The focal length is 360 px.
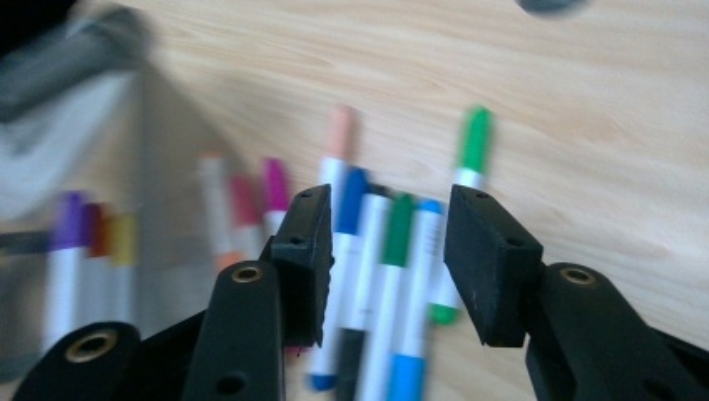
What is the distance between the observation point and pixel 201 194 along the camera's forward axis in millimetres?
292

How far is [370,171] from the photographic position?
0.253m

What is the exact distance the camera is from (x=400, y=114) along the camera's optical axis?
263mm

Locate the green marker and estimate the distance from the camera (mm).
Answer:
(474, 157), 219 mm

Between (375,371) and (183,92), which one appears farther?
(183,92)

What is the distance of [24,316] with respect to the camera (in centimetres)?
30.3

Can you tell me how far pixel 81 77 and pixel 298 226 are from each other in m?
0.209

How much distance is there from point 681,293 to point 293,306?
200mm

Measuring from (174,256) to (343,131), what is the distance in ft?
0.527

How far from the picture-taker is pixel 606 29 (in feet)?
0.782

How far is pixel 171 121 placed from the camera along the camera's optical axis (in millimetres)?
336

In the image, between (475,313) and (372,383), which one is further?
(372,383)

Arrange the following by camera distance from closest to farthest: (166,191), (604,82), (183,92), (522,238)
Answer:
(522,238), (604,82), (166,191), (183,92)

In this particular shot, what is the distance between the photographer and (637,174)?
20.1 cm

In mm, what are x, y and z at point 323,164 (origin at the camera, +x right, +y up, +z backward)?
(-22, 26, -266)

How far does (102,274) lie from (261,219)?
0.118 m

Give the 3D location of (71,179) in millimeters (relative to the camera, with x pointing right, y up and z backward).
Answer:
(-274, 20, -349)

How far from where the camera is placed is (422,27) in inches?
11.27
